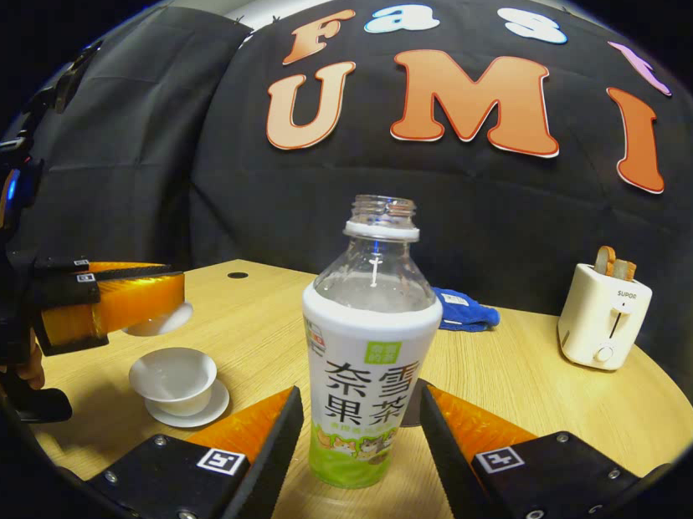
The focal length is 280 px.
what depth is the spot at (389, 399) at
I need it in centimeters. approx. 9.0cm
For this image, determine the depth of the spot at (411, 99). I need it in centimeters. approx. 44.0cm
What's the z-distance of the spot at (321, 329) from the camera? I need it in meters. approx. 0.088m
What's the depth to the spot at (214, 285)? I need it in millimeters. approx. 528mm
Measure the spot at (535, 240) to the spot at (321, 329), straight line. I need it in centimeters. approx. 46.9cm
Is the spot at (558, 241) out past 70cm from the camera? no
